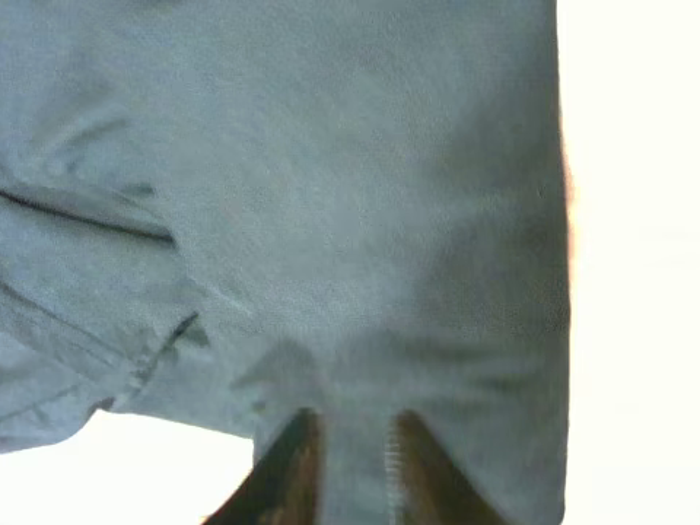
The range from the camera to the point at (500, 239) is 16.1 cm.
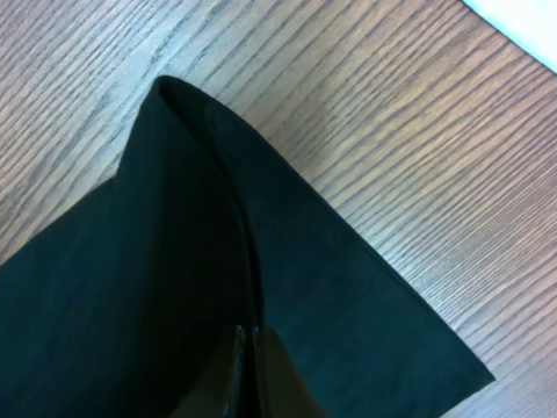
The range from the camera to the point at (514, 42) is 24.0 cm.
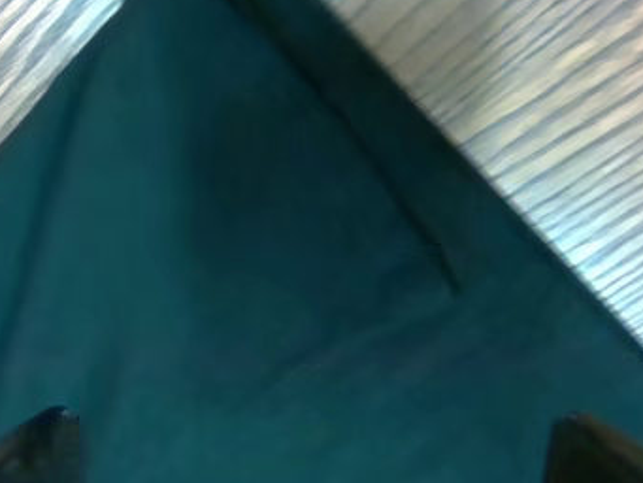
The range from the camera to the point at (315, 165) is 21.6 cm.
